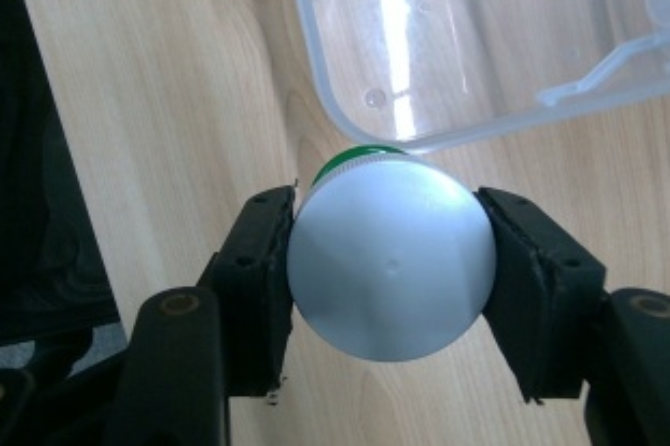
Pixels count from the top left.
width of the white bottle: 1.5 inches.
